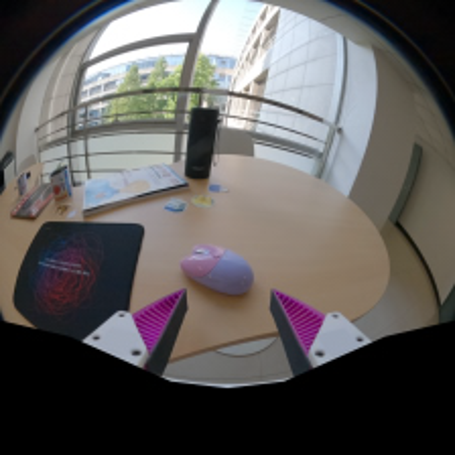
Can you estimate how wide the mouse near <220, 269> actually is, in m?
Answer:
It measures about 0.053 meters.
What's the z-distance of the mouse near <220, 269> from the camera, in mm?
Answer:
It's 215 millimeters away.
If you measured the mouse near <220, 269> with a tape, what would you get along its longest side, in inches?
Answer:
Approximately 3.4 inches.
